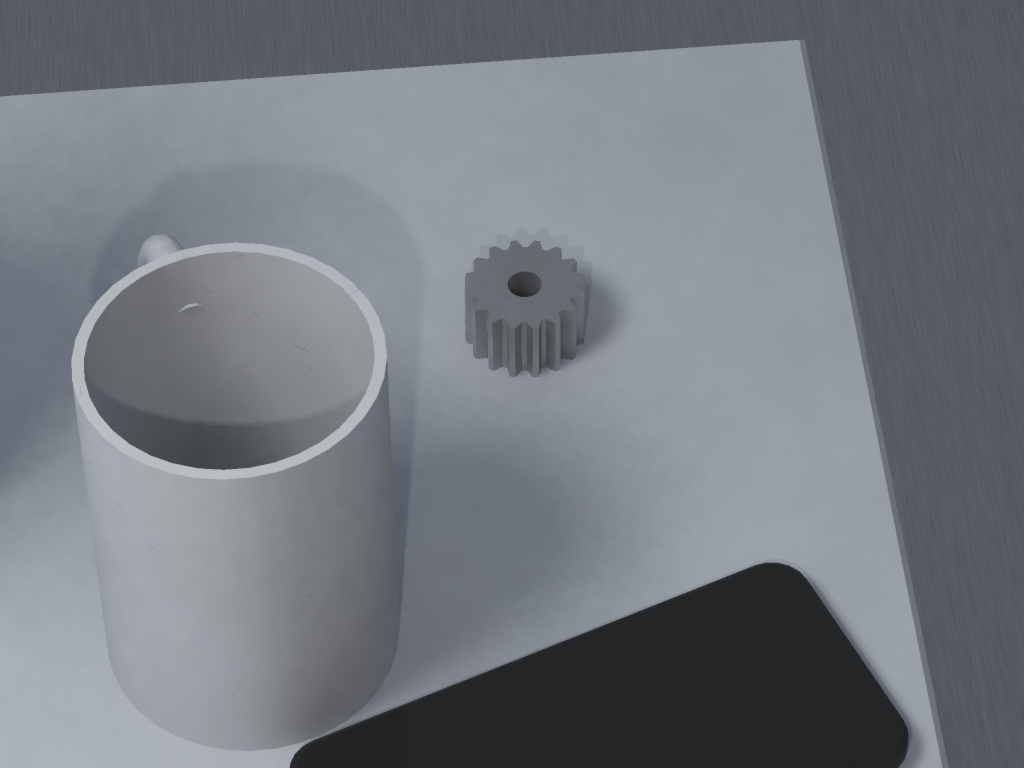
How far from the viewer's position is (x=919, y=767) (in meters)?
1.079

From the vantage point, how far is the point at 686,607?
1103 millimetres

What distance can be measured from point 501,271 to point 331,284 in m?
0.128

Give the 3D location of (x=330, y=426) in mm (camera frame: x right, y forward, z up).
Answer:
(-47, 1090, -11)

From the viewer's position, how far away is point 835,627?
3.606 feet

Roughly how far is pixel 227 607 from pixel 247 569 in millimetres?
16

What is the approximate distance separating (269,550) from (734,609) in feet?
0.468

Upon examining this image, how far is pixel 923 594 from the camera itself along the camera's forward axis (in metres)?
2.028

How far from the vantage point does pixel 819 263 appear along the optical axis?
1.195 meters

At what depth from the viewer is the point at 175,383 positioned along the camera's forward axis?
3.546 ft

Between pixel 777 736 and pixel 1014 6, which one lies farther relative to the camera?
pixel 1014 6

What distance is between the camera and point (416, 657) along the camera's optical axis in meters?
1.104

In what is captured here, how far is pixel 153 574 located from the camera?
1038 millimetres

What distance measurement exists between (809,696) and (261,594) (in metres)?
0.149

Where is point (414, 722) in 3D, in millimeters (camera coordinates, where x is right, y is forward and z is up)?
(-25, 1080, -87)

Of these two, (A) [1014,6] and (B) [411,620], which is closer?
(B) [411,620]

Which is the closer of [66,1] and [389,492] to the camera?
[389,492]
